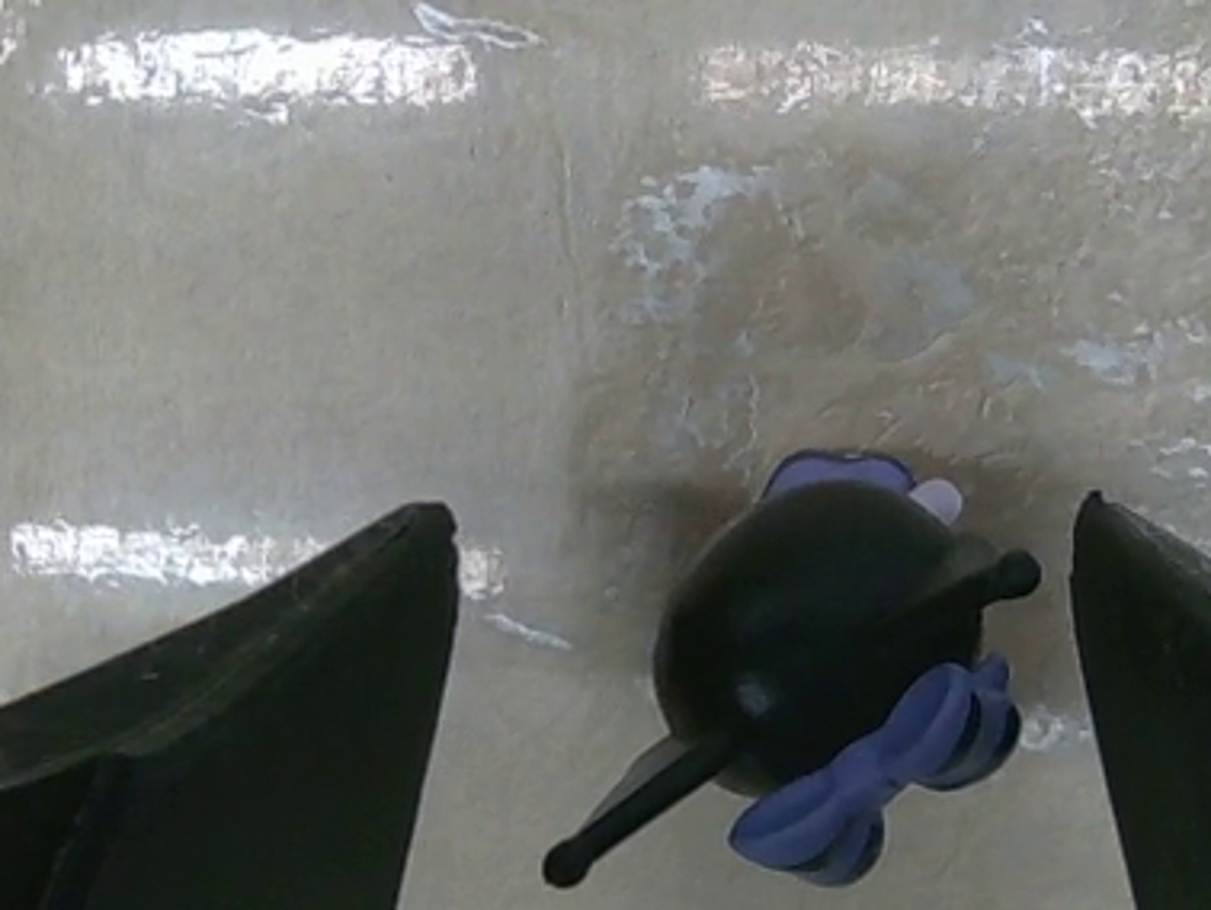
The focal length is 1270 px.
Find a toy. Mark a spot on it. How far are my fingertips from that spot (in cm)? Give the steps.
Where the fingertips would meet: pixel (760, 530), depth ≈ 14.9 cm
Toy: pixel (828, 680), depth ≈ 12.4 cm
Forward = object depth - fingertip depth = 12.4 - 14.9 = -2.5 cm
Right of the fingertips ≈ 0.7 cm
Down from the fingertips ≈ 1.2 cm
Straight-line distance = sqrt(forward^2 + right^2 + down^2) = sqrt((-2.5)^2 + 0.7^2 + 1.2^2) = 2.9 cm
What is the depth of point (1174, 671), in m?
0.11
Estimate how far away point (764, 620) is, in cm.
12.6
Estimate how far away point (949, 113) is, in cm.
16.7
